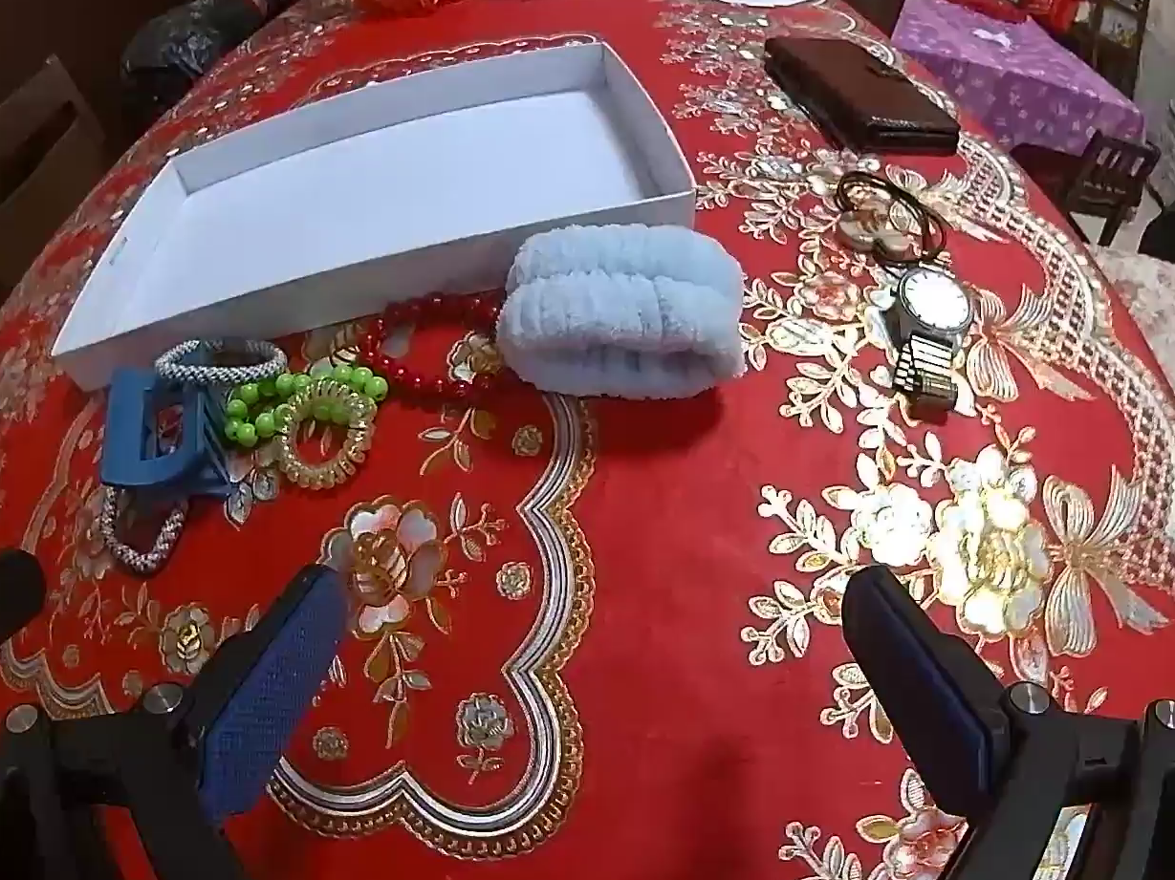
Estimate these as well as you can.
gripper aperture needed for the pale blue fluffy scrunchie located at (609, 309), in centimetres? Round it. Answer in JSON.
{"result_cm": 7}
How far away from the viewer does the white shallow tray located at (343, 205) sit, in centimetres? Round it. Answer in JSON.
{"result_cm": 31}
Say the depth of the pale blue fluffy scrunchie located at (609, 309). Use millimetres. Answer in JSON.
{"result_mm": 174}
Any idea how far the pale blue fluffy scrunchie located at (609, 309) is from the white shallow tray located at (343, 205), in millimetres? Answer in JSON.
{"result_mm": 217}
